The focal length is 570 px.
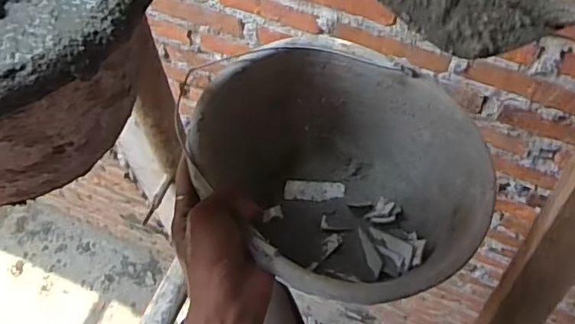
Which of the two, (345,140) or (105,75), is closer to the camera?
(105,75)

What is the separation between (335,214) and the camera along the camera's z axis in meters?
0.581

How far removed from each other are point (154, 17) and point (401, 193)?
74.6 cm

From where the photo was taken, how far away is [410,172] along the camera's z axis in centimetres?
57.5

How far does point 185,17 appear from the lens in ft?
3.551

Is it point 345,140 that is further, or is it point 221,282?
point 345,140

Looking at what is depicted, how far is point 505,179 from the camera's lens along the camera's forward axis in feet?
3.608

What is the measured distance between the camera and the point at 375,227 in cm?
54.9

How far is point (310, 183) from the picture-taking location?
62.2 centimetres

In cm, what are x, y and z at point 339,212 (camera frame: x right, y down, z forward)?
(5.4, 5.1, 58.0)

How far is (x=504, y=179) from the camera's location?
3.607 feet

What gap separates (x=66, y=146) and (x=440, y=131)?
13.25 inches

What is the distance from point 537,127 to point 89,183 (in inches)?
76.84

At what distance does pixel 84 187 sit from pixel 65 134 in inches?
92.49

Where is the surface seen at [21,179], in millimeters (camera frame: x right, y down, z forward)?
(-144, 10, 308)

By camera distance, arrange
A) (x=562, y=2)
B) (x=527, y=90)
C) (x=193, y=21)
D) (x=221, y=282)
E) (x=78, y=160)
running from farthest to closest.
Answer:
1. (x=193, y=21)
2. (x=527, y=90)
3. (x=221, y=282)
4. (x=78, y=160)
5. (x=562, y=2)

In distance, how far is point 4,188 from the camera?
31.2 cm

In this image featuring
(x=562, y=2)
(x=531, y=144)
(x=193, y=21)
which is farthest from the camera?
(x=193, y=21)

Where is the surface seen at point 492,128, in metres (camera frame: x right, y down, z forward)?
(0.358, -0.058, 0.987)

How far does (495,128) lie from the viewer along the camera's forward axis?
0.987 m

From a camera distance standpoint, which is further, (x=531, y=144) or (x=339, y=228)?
(x=531, y=144)

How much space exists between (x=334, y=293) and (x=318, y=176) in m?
0.218

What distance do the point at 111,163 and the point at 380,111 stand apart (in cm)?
164.7
